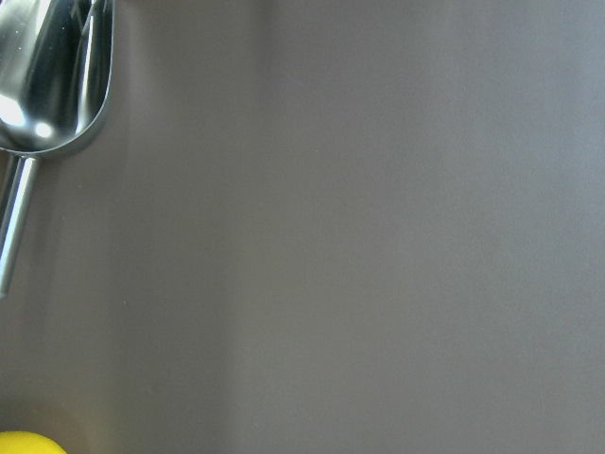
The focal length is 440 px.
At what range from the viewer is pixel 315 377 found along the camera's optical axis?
33.4cm

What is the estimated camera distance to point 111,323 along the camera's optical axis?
1.087ft

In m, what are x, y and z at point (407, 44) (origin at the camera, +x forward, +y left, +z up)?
(0.329, -0.078, 0.136)

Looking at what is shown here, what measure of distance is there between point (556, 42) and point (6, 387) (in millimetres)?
494

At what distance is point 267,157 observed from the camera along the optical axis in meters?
0.330

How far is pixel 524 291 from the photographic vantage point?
334 mm

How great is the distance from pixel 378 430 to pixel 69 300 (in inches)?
10.06

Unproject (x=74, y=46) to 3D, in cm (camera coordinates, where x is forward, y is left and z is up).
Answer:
(32.0, 16.8, 13.1)

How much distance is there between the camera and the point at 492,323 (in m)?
0.334

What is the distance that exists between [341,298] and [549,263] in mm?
161

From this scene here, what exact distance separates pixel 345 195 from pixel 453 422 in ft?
0.633

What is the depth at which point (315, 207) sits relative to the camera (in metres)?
0.331

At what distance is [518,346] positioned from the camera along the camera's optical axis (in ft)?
1.099

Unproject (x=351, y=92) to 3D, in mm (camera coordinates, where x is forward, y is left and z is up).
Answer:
(329, -36, 100)

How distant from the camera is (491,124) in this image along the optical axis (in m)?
0.331

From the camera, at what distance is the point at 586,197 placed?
1.092 ft

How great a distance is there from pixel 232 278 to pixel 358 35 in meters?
0.207

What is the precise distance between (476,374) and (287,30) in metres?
0.298
